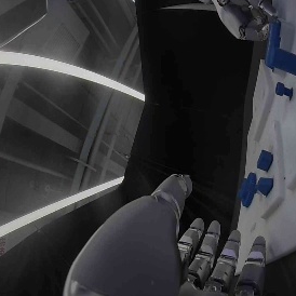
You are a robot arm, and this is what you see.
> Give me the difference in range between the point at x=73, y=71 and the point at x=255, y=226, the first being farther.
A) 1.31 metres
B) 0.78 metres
A
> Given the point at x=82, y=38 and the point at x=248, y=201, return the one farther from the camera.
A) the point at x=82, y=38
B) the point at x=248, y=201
A
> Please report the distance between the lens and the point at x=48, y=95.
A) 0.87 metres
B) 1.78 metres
B
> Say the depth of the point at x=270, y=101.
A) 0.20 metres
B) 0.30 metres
A
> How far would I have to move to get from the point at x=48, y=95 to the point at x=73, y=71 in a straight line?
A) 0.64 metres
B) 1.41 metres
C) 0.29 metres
A
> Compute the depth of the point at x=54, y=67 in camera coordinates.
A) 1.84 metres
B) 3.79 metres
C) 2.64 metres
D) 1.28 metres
D
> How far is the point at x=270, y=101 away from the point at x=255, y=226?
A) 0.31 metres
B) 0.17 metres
B
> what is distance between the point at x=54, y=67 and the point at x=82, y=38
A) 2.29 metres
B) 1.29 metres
B
